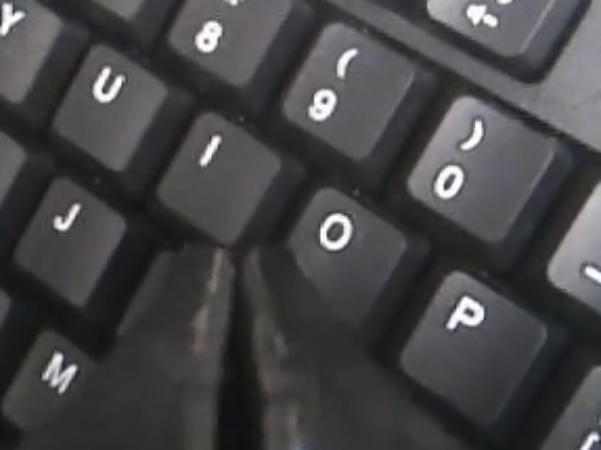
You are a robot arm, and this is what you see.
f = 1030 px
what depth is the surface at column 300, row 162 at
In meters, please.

0.14 meters

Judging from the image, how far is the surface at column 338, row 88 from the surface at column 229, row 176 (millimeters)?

19 millimeters

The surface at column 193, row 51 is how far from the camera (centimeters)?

14 centimeters

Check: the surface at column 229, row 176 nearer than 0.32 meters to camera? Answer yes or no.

yes

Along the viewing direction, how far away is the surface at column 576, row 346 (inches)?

5 inches

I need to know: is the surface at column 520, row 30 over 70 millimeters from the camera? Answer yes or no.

yes

